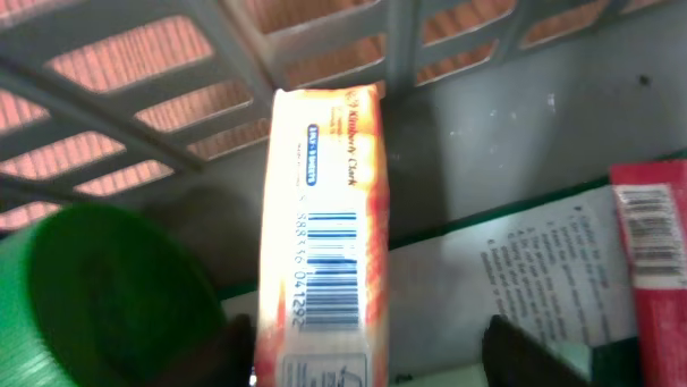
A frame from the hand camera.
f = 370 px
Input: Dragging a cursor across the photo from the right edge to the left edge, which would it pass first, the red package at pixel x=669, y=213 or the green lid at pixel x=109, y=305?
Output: the red package
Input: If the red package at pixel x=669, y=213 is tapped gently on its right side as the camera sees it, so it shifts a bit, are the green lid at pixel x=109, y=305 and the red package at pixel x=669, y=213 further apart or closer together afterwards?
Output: closer together
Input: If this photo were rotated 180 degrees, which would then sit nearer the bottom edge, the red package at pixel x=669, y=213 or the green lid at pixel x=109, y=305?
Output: the red package
